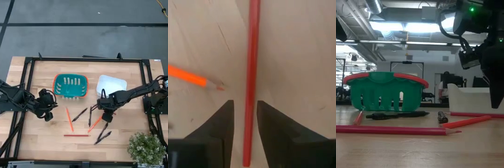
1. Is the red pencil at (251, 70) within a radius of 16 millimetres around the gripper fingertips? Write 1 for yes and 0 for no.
0
